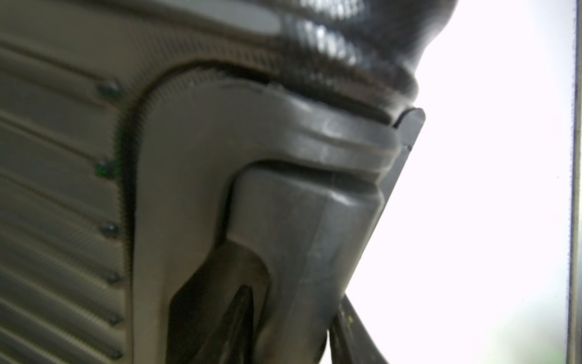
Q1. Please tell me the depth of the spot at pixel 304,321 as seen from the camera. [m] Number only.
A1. 0.061

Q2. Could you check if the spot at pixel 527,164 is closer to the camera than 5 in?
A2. No

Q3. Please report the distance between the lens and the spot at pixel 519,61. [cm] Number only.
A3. 18.8

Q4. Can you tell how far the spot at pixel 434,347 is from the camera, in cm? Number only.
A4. 27.6

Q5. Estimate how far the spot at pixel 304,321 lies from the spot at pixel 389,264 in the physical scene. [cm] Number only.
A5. 24.5

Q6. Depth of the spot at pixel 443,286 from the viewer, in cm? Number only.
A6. 25.4

